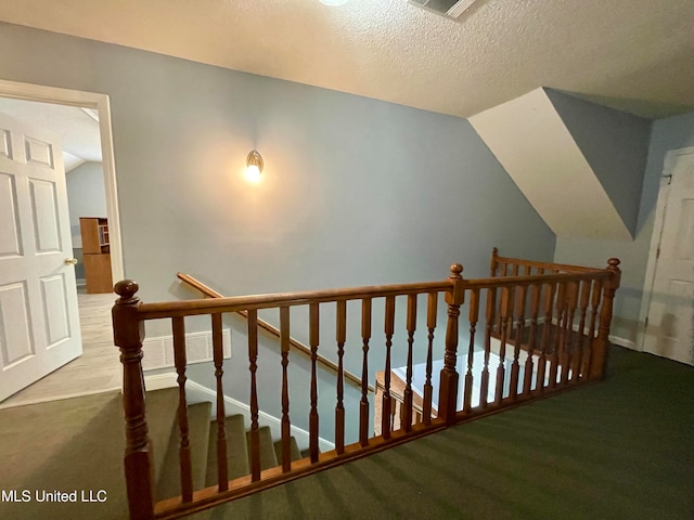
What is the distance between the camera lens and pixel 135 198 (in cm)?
195

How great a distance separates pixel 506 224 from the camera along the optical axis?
3301mm

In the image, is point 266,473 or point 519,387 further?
point 519,387

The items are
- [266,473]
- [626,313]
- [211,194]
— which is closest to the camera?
[266,473]

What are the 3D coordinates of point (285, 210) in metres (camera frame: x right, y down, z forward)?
(-0.49, -0.39, 2.35)

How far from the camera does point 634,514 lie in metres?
1.19

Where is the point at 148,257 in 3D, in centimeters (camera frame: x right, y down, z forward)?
(-136, -2, 202)

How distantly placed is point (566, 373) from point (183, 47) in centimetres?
335

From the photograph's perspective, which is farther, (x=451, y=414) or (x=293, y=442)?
(x=293, y=442)

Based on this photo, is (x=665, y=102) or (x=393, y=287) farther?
(x=665, y=102)

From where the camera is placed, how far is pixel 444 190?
293cm

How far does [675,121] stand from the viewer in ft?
8.88

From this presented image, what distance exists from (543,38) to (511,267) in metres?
2.20

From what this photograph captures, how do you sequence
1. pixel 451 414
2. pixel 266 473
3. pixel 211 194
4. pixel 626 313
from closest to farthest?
pixel 266 473
pixel 451 414
pixel 211 194
pixel 626 313

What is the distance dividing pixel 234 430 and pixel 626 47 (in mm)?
3454

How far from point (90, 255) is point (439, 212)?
5766mm

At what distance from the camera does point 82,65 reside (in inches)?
69.6

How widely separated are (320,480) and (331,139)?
2262mm

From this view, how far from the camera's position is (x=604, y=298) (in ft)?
7.15

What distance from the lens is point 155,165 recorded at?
1970mm

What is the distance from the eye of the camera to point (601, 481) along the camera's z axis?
1.34 m

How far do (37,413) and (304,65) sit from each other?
273cm

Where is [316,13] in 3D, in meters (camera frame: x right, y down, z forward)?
(-0.16, -1.24, 1.49)
